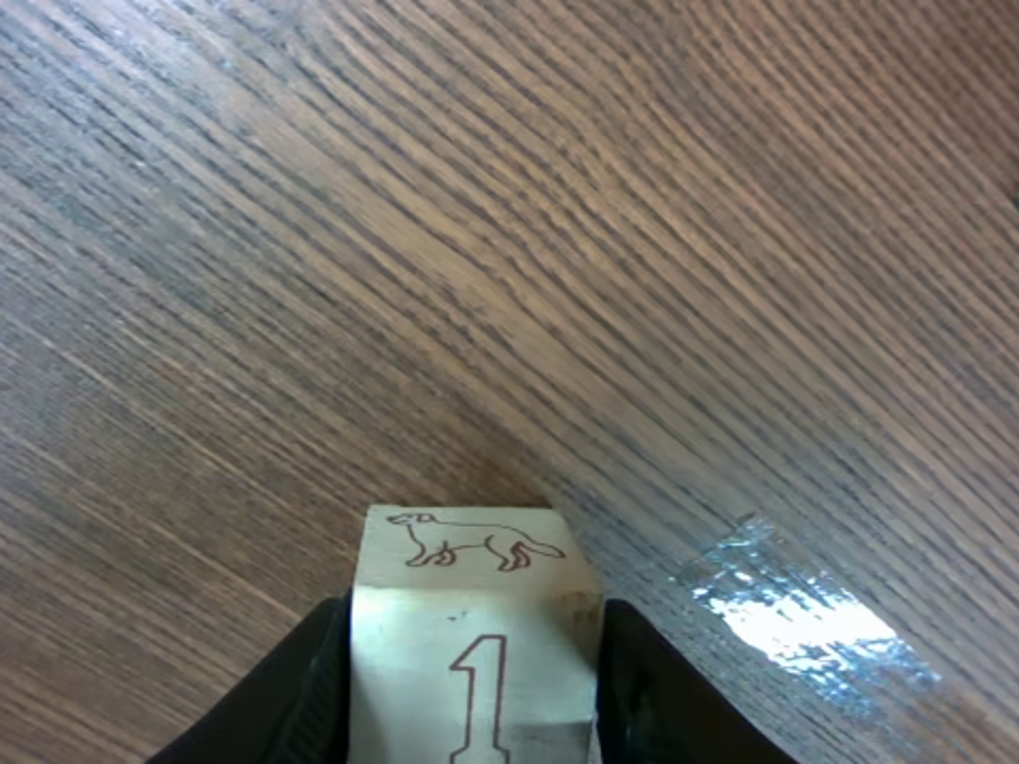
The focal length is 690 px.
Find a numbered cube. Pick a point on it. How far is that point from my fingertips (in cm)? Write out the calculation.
Where the fingertips would meet: pixel (476, 632), depth: about 9.5 cm
Numbered cube: pixel (476, 595), depth: about 8.0 cm
Ahead = object depth - fingertip depth = 8.0 - 9.5 = -1.5 cm
Right of the fingertips: about 0.0 cm
Down from the fingertips: about -1.0 cm
Distance = sqrt(ahead^2 + right^2 + down^2) = sqrt((-1.5)^2 + 0.0^2 + (-1.0)^2) = 1.8 cm
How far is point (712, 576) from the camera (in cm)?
11.6
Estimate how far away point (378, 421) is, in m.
0.105
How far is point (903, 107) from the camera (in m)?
0.103
